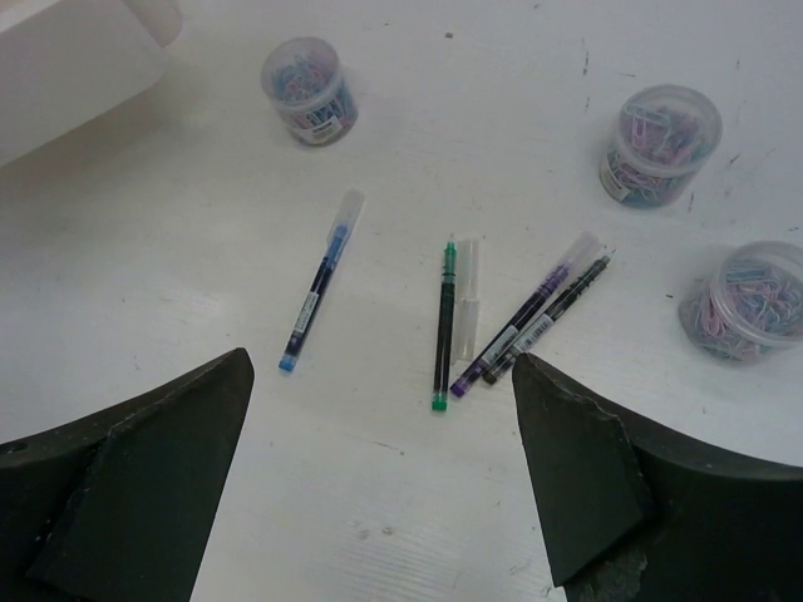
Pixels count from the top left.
How far is the blue pen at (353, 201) laterally from where the fingertips are? Tell me briefly. Looks like 32 mm left.
Going 100 mm along the direction the fingers point: short of the blue pen still? Answer yes or no. Yes.
